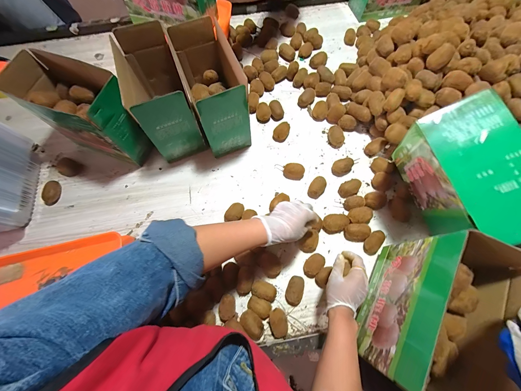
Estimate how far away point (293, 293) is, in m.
0.51
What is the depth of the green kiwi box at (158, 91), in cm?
58.6
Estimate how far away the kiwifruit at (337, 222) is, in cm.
59.0
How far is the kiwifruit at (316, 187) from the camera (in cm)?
61.9
